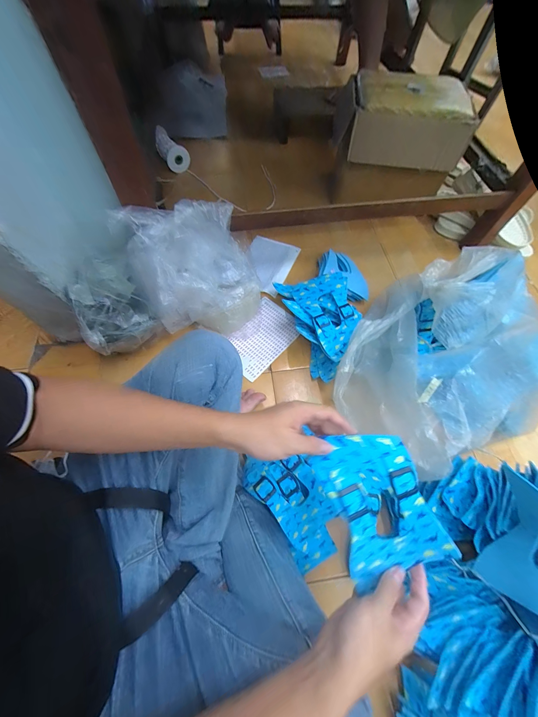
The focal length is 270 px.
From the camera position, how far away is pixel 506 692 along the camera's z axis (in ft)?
1.076

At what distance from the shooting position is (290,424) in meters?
0.296

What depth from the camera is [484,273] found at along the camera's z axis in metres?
0.540

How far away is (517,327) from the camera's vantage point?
51.8cm

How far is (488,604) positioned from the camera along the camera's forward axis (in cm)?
37.1

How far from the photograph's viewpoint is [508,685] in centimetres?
32.9

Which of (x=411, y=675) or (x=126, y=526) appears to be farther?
(x=411, y=675)

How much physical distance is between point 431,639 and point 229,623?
0.958 feet

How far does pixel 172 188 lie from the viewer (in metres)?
0.947

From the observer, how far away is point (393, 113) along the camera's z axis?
2.186ft

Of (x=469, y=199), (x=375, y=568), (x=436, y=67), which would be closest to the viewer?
(x=375, y=568)

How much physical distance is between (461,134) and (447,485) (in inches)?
33.36

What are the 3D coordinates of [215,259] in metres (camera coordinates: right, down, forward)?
(-0.118, -0.218, 0.587)

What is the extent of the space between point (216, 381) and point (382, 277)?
0.644 meters

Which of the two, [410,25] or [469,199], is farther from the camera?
[410,25]

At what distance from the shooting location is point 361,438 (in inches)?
12.48

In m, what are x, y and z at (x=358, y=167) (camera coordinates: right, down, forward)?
(0.257, -0.546, 0.761)

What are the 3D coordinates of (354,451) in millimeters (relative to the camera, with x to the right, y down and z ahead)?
(101, 111, 315)

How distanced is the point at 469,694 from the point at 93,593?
0.470m

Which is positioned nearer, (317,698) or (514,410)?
(317,698)

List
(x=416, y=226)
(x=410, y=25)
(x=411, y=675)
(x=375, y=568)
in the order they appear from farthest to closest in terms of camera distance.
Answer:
(x=410, y=25), (x=416, y=226), (x=411, y=675), (x=375, y=568)

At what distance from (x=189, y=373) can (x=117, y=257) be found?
349 millimetres

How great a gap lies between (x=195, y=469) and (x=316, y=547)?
0.271 m
